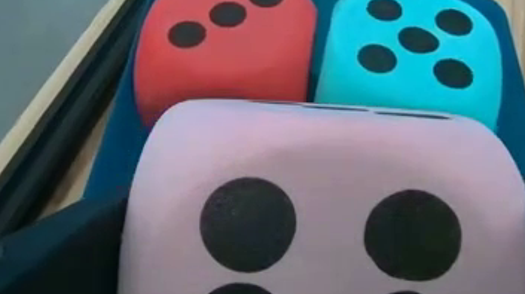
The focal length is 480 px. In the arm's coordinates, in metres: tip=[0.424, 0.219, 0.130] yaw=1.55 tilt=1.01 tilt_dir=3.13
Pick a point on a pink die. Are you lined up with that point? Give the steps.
Pink die: at (330, 242)
Spot straight below the gripper: (330, 196)
Error right in the picture ≈ -0.002 m
Error up in the picture ≈ -0.019 m
Picture right, in the arm's axes = (cos(yaw), sin(yaw)) = (cos(1.55), sin(1.55)) = (0.021, 1.000)
Picture up, in the arm's axes = (-sin(yaw), cos(yaw)) = (-1.000, 0.021)
Move = error right * picture right + error up * picture up = -0.002 * (0.021, 1.000) + (-0.019) * (-1.000, 0.021) = (0.019, -0.002) m
Goal = tip + move = (0.424, 0.219) + (0.019, -0.002) = (0.443, 0.217) m
Length of the move = sqrt(0.019^2 + (-0.002)^2) = 0.019 m
Lined up (within 0.02 m)? 0.019 < 0.02, so yes
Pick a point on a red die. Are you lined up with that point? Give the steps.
Red die: at (223, 42)
Spot straight below the gripper: (330, 196)
Error right in the picture ≈ -0.037 m
Error up in the picture ≈ 0.101 m
Picture right, in the arm's axes = (cos(yaw), sin(yaw)) = (cos(1.55), sin(1.55)) = (0.021, 1.000)
Picture up, in the arm's axes = (-sin(yaw), cos(yaw)) = (-1.000, 0.021)
Move = error right * picture right + error up * picture up = -0.037 * (0.021, 1.000) + 0.101 * (-1.000, 0.021) = (-0.102, -0.035) m
Goal = tip + move = (0.424, 0.219) + (-0.102, -0.035) = (0.322, 0.184) m
Length of the move = sqrt((-0.102)^2 + (-0.035)^2) = 0.108 m
Lined up (within 0.02 m)? 0.108 >= 0.02, so no
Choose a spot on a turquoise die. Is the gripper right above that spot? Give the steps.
Turquoise die: at (415, 49)
Spot straight below the gripper: (330, 196)
Error right in the picture ≈ 0.047 m
Error up in the picture ≈ 0.100 m
Picture right, in the arm's axes = (cos(yaw), sin(yaw)) = (cos(1.55), sin(1.55)) = (0.021, 1.000)
Picture up, in the arm's axes = (-sin(yaw), cos(yaw)) = (-1.000, 0.021)
Move = error right * picture right + error up * picture up = 0.047 * (0.021, 1.000) + 0.100 * (-1.000, 0.021) = (-0.099, 0.049) m
Goal = tip + move = (0.424, 0.219) + (-0.099, 0.049) = (0.325, 0.268) m
Length of the move = sqrt((-0.099)^2 + 0.049^2) = 0.110 m
Lined up (within 0.02 m)? 0.110 >= 0.02, so no
